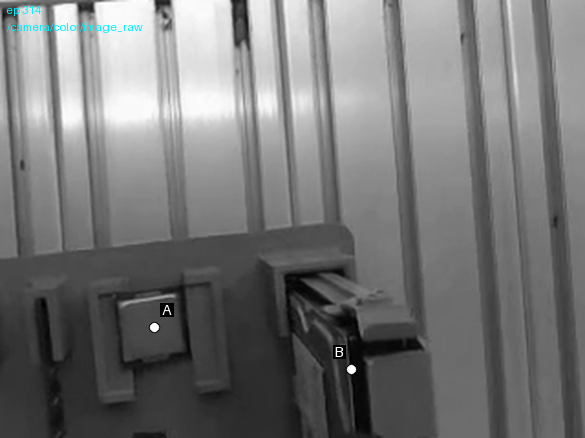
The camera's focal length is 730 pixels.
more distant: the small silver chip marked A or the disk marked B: the small silver chip
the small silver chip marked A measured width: 1.3 inches
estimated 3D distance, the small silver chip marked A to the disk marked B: 6.1 inches
